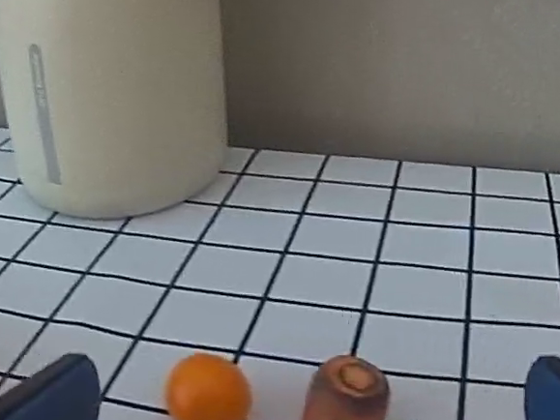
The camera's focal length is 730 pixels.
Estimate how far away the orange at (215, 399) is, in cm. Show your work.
Actual size ≈ 3.2 cm
Opposite edges: (170, 372), (246, 418)
Size in pixels = √((246 − 170)² + (418 − 372)²) = 89 px
Depth = focal length × actual size / size in pixels = 730 × 3.2 / 89 = 26.2 cm
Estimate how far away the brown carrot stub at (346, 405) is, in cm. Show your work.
Actual size ≈ 2.8 cm
Opposite edges: (308, 392), (383, 418)
Size in pixels = √((383 − 308)² + (418 − 392)²) = 79 px
Depth = focal length × actual size / size in pixels = 730 × 2.8 / 79 = 25.9 cm
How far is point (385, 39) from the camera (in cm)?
45.7
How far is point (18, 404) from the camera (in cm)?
9.9
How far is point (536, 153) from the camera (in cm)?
46.6
